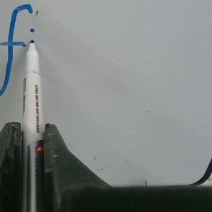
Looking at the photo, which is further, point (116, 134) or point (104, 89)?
point (116, 134)

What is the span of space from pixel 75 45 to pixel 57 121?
2.45 inches

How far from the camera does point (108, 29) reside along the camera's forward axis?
19.5 cm

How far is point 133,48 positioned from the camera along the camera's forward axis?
20.8 cm

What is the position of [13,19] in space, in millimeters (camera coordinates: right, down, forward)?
(-55, -52, 178)

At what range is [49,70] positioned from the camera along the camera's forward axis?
20.4 centimetres

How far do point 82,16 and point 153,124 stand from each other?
107 mm

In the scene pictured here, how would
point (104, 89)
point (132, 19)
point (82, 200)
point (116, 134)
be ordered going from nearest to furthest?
point (82, 200) → point (132, 19) → point (104, 89) → point (116, 134)

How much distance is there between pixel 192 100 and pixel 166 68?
1.52 inches

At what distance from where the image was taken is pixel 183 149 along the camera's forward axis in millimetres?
279

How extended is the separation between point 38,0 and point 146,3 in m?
0.065

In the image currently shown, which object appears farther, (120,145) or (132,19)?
(120,145)

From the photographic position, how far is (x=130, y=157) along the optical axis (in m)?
0.272

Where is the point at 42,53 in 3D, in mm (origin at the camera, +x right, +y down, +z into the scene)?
(-41, -34, 195)

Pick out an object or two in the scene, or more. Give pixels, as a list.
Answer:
- white marker (31, 95)

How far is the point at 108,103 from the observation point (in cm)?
23.0

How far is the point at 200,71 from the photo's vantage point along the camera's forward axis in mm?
231

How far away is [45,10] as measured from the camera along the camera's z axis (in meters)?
0.179
